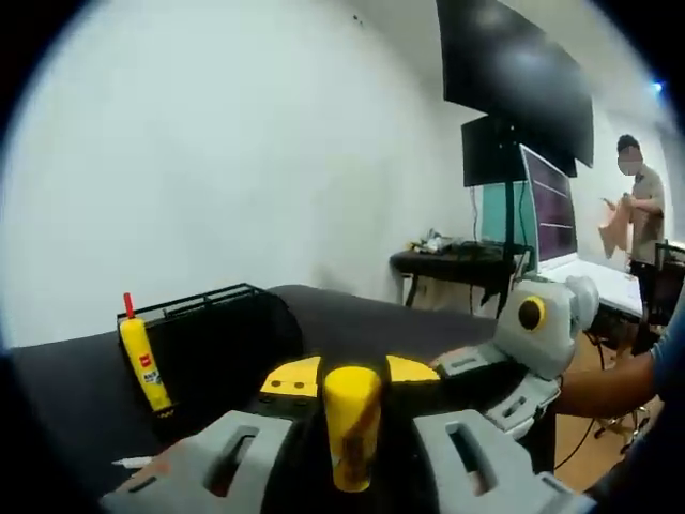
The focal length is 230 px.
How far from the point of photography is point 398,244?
125.2 centimetres

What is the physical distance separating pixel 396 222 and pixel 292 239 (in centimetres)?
68.7

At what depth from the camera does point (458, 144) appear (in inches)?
70.63

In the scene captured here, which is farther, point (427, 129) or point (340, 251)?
point (427, 129)

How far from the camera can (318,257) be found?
0.800 metres

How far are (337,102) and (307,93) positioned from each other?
169 millimetres

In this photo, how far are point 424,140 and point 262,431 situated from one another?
1786 mm

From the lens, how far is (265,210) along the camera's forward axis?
61.7 cm

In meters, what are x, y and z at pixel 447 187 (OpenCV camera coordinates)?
(0.942, -0.638, 1.886)

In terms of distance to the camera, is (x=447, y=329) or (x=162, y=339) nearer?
(x=162, y=339)

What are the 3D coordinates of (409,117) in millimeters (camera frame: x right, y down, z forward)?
(427, -944, 1283)

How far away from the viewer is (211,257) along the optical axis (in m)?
0.498

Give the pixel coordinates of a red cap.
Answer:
(128, 305)

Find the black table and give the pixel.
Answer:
(64, 390)

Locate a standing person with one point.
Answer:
(641, 205)

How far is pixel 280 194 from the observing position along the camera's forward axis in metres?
0.652

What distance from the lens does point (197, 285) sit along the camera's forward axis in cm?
47.1

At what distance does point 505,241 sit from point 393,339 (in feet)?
2.166

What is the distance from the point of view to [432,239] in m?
1.409

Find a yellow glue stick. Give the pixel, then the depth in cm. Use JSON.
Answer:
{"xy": [351, 428], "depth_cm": 8.5}

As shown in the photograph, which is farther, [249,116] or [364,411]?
[249,116]

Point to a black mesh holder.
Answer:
(218,304)
